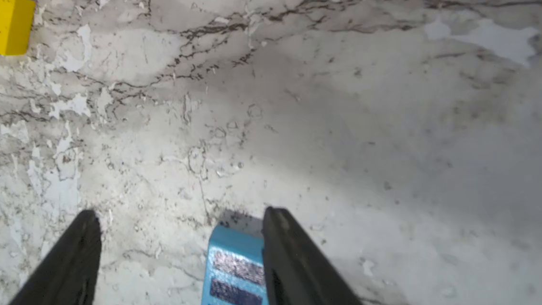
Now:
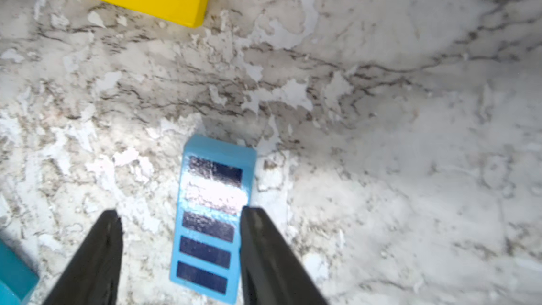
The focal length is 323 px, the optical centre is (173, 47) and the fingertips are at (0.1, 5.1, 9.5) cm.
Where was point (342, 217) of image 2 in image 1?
[110, 199]
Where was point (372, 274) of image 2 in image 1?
[130, 245]
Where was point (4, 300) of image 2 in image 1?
out of view
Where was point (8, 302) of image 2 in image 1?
out of view
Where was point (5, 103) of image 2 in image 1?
out of view
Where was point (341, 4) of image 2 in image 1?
[104, 39]
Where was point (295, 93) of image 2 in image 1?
[80, 103]
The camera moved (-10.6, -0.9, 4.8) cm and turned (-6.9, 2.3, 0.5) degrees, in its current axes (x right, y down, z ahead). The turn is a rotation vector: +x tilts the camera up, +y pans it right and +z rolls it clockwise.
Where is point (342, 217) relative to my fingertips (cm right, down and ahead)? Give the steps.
Same point in image 1: (110, 199)
Lens distortion: small
With the camera's turn undone = (110, 199) rotated by (6.9, -2.3, -0.5) degrees = (101, 155)
Disparity in x = 101 − 342 = -241 px
Pixels from centre = 101 − 173 = -72 px
Depth = (focal length × move right − pixels from centre × move ahead) / disparity = (323 × (-10.6) − (-72) × 4.8) / (-241) = (-3423.8 − (-345.6)) / (-241) = -3078.2 / (-241) = 12.8 cm
Right of the camera ≈ 6.8 cm
Down from the camera ≈ 6.3 cm
Offset = (right, down, depth) − fingertips = (6.8, 6.3, 12.8) − (0.1, 5.1, 9.5) = (6.7, 1.2, 3.3) cm
Would closing now pinch that exact spot? no
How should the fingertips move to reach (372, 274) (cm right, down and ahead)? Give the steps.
Same point in image 1: (130, 245)
Lens distortion: small
With the camera's turn undone = (130, 245) rotated by (6.9, -2.3, -0.5) degrees = (121, 196)
Disparity in x = 121 − 372 = -251 px
Pixels from centre = 121 − 173 = -52 px
Depth = (focal length × move right − pixels from centre × move ahead) / disparity = (323 × (-10.6) − (-52) × 4.8) / (-251) = (-3423.8 − (-249.6)) / (-251) = -3174.2 / (-251) = 12.6 cm
Right of the camera ≈ 7.8 cm
Down from the camera ≈ 8.3 cm
Offset = (right, down, depth) − fingertips = (7.8, 8.3, 12.6) − (0.1, 5.1, 9.5) = (7.7, 3.2, 3.1) cm
Would closing now pinch that exact spot? no
